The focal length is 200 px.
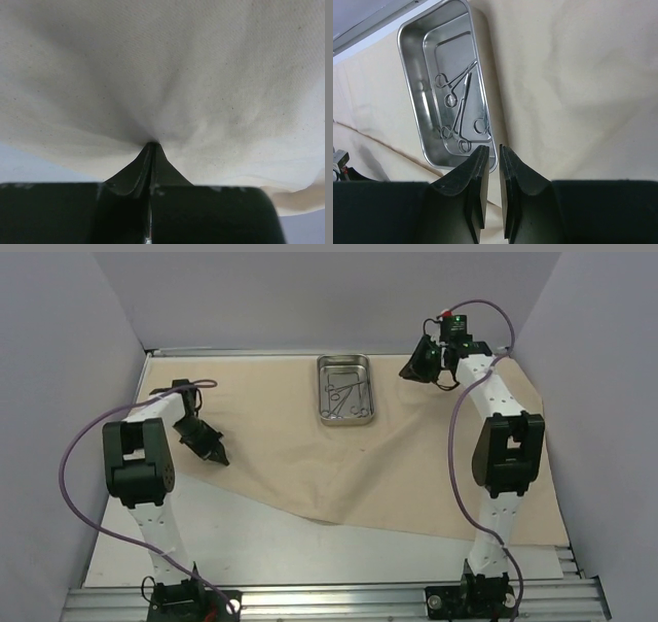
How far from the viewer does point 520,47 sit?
0.253m

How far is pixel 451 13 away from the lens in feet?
0.965

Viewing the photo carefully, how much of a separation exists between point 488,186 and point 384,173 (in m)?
0.369

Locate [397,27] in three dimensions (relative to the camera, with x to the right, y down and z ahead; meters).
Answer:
(-0.186, -0.180, 0.382)

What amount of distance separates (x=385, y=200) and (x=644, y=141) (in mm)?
241

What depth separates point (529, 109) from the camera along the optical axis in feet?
0.875

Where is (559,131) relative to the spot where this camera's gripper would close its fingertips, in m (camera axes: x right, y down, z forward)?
(0.084, -0.005, 0.101)

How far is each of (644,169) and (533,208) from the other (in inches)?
8.81

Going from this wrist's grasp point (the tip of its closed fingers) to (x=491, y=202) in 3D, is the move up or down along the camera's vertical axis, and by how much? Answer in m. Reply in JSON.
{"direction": "down", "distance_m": 0.122}

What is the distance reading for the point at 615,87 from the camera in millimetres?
205

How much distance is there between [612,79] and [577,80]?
0.034 m

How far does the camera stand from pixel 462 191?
0.200ft

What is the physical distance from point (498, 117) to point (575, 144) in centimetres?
10.8

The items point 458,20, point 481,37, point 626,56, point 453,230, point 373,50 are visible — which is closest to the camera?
point 453,230

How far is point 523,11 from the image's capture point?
244mm

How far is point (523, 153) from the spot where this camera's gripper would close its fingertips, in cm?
14.8

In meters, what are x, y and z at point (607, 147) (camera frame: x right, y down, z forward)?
(0.127, 0.029, 0.222)

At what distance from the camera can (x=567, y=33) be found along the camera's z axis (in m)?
0.220

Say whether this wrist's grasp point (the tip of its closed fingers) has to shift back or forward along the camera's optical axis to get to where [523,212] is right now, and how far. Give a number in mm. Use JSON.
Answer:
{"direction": "back", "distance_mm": 101}

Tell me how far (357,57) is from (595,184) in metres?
0.605

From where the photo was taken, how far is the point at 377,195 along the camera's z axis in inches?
1.19

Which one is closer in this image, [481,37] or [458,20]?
[481,37]

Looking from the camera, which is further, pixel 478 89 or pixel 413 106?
pixel 413 106

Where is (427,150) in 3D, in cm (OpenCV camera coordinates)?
(-11.8, 5.2, 35.4)

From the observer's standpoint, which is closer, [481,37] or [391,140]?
[481,37]

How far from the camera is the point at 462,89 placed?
32.0 cm

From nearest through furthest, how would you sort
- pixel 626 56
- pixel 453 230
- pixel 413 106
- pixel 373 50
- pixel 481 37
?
pixel 453 230
pixel 626 56
pixel 481 37
pixel 413 106
pixel 373 50
